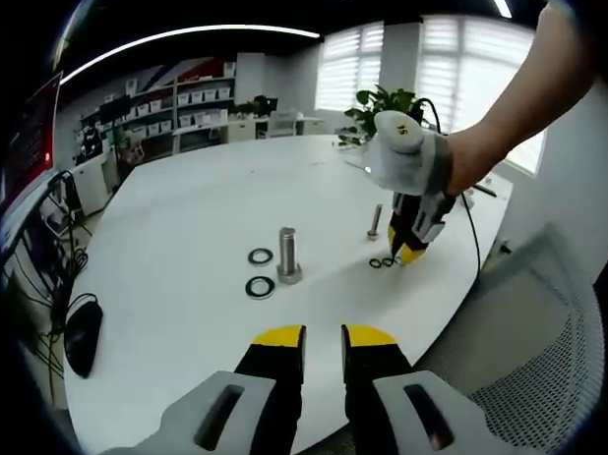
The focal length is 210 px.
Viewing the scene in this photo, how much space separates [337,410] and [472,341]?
178 millimetres

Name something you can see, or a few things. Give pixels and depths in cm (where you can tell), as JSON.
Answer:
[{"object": "large upright bolt", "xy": [288, 254], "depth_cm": 23.1}, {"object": "black mouse", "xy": [82, 337]}, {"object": "washers", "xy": [376, 262], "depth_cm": 28.3}, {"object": "small stud", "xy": [376, 222], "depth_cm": 31.7}]

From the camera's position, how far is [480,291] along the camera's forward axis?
0.22 m

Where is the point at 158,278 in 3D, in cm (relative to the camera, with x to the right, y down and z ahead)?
(-20.9, 7.0, 23.8)

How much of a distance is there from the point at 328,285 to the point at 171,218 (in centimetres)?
34.0

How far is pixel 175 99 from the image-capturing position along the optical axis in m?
3.36

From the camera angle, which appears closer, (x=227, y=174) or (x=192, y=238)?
(x=192, y=238)

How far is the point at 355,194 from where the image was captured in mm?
485

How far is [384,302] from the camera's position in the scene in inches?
8.84

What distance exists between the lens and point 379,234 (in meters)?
0.35

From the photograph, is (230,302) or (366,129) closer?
(230,302)

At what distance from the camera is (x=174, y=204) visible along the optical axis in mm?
420

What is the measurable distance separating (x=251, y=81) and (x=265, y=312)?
5.20 metres

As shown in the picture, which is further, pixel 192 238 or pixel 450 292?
pixel 192 238

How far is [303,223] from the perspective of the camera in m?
0.37

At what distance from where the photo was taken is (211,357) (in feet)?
0.53

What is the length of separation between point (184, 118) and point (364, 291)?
5142 millimetres

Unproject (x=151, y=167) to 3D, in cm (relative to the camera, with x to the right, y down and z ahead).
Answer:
(-70.1, -27.4, 73.0)
